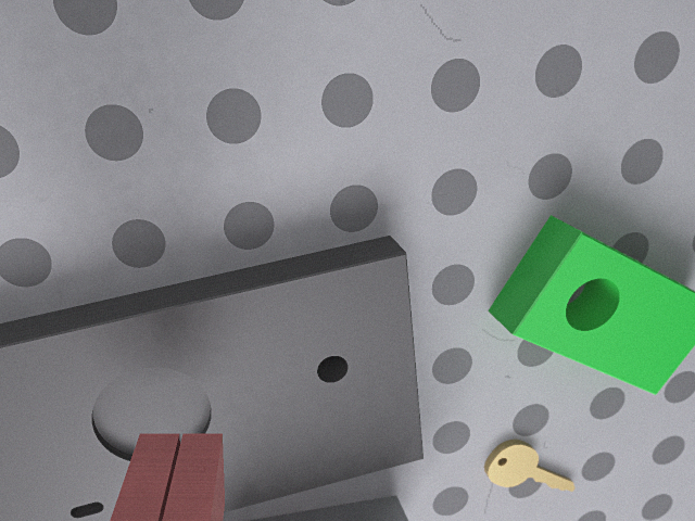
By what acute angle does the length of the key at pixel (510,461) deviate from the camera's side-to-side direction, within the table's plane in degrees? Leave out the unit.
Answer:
33
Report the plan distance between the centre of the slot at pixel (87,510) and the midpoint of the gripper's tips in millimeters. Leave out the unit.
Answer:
47
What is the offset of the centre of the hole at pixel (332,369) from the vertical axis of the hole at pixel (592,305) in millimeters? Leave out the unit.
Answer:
88
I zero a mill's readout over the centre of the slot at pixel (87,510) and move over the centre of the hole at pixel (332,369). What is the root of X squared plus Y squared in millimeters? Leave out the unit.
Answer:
91
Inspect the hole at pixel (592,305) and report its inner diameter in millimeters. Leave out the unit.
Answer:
19
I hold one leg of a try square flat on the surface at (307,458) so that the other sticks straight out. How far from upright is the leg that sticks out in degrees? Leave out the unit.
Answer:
0
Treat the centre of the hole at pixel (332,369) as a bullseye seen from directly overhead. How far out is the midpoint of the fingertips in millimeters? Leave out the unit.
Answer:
48
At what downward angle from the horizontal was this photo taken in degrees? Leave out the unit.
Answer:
62
